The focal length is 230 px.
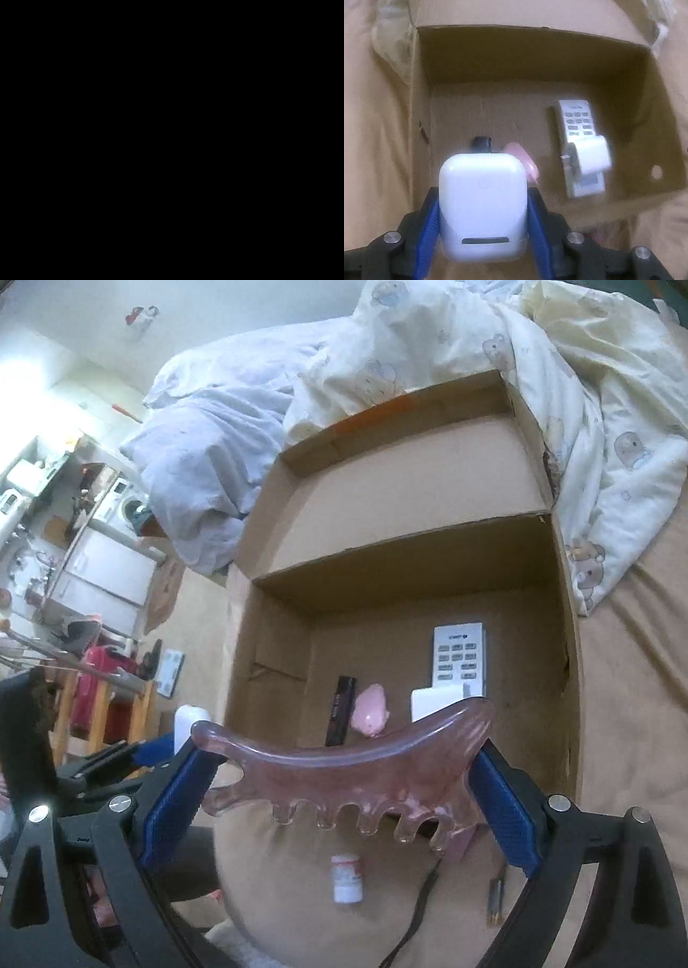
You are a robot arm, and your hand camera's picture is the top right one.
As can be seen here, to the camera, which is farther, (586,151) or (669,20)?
(669,20)

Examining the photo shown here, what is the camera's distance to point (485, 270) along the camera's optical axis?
230 mm

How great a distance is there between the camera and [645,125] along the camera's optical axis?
0.288 meters

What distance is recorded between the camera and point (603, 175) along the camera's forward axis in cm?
30.4

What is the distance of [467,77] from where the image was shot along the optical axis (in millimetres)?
283

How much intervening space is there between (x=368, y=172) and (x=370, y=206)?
0.041 metres

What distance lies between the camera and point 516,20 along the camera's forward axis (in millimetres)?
213

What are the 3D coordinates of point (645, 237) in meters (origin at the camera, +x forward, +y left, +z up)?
(0.285, -0.194, -0.142)

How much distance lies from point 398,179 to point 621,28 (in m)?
0.331

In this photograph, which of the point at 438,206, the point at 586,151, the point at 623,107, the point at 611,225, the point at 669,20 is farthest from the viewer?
the point at 669,20

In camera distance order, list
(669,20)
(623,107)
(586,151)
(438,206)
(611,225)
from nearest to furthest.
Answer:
(438,206)
(586,151)
(611,225)
(623,107)
(669,20)

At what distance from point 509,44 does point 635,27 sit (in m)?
0.190

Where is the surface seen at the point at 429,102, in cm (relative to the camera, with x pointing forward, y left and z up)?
(26.4, 10.3, 4.5)

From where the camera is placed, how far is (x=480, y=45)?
0.735 feet

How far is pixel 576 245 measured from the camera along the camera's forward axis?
0.077 metres

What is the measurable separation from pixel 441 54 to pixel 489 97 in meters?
0.091

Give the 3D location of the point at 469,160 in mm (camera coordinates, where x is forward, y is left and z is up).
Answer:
(107, 22, -10)

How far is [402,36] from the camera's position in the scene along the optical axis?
0.834 ft

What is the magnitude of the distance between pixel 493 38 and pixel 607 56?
14.9cm

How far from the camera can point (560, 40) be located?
0.235m

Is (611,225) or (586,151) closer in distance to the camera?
(586,151)
